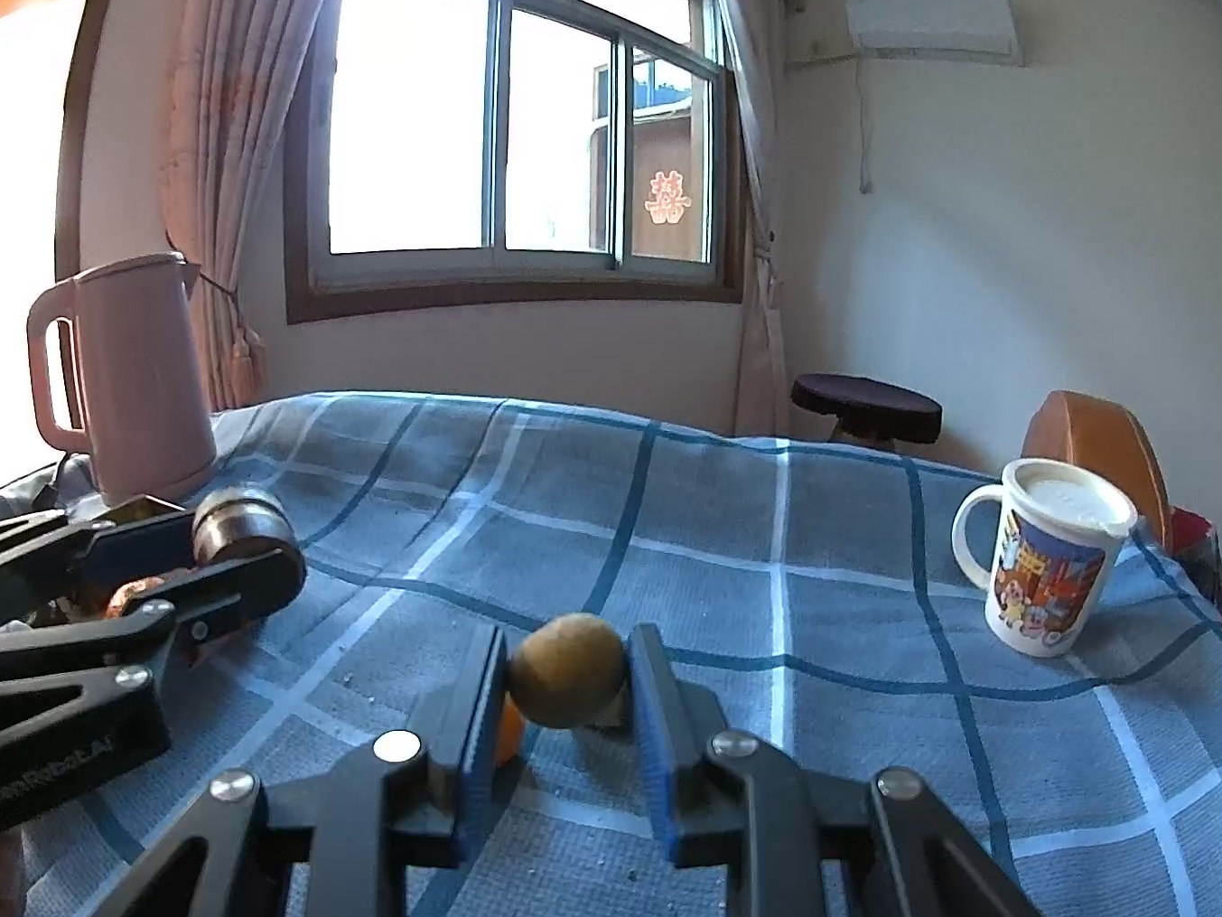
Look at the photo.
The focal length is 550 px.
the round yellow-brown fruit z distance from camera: 109 millimetres.
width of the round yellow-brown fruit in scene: 27 millimetres.
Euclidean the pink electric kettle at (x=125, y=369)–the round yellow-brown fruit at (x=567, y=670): 494 millimetres.
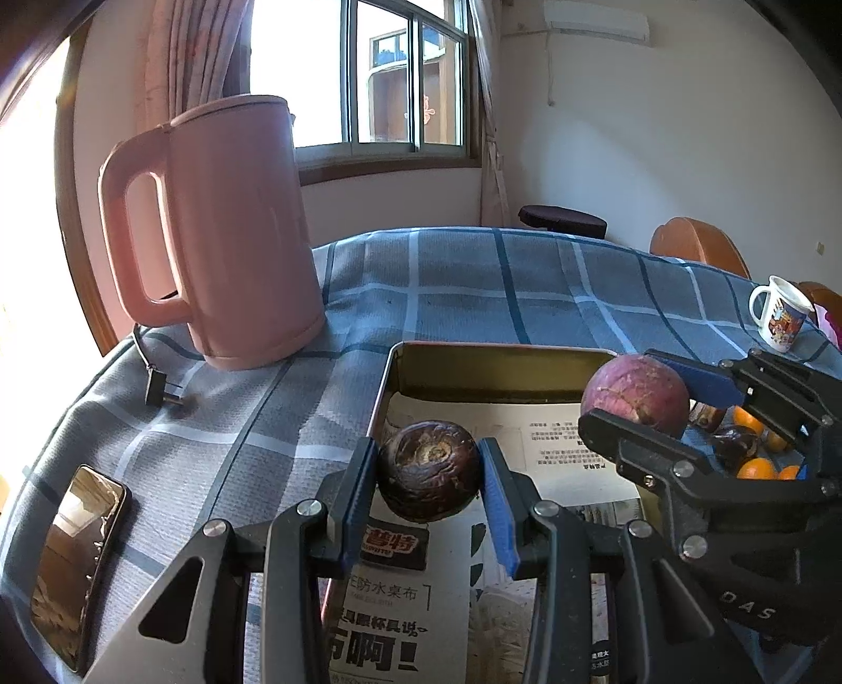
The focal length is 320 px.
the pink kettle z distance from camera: 201 millimetres.
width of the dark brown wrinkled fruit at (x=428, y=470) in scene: 37 millimetres.
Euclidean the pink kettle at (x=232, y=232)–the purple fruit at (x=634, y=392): 270 millimetres.
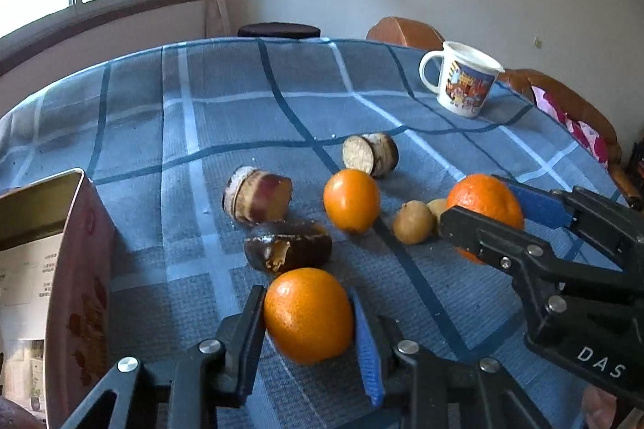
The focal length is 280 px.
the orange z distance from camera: 96 millimetres.
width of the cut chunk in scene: 39 millimetres.
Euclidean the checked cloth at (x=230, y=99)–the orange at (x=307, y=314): 262 millimetres.
